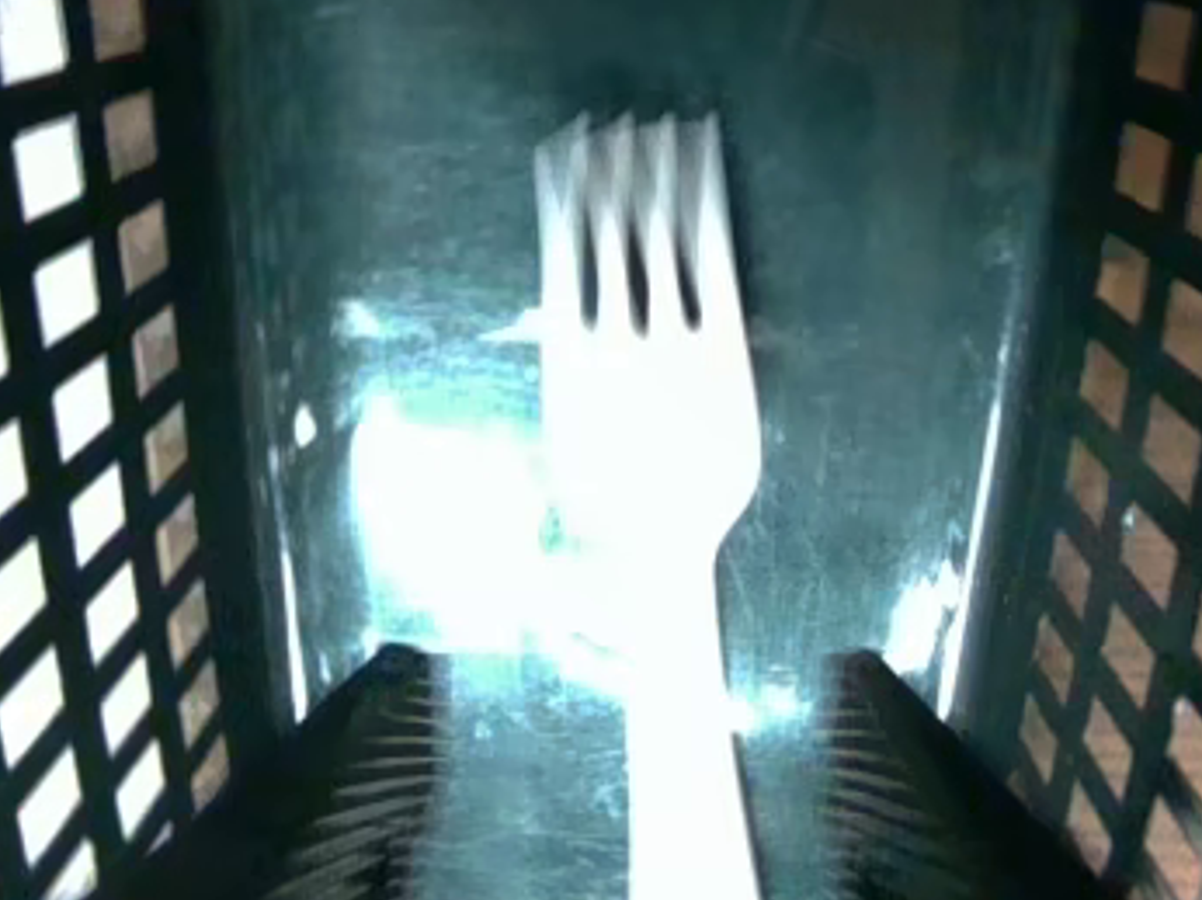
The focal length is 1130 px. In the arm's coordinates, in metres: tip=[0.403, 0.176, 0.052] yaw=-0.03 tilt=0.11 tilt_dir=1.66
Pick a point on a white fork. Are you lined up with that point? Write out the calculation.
White fork: pixel (647, 359)
Going straight down, the gripper lands at: (632, 442)
Offset right in the image ≈ 0.002 m
Offset up in the image ≈ 0.012 m
Image right, in the arm's axes = (cos(yaw), sin(yaw)) = (cos(-0.03), sin(-0.03)) = (1.000, -0.030)
Image up, in the arm's axes = (-sin(yaw), cos(yaw)) = (0.030, 1.000)
Move = offset right × image right + offset up × image up = 0.002 × (1.000, -0.030) + 0.012 × (0.030, 1.000) = (0.002, 0.012) m
New position = tip + move = (0.403, 0.176) + (0.002, 0.012) = (0.405, 0.188) m
Length of the move = √(0.002² + 0.012²) = 0.012 m
Lined up (within 0.02 m)? 0.012 < 0.02, so yes
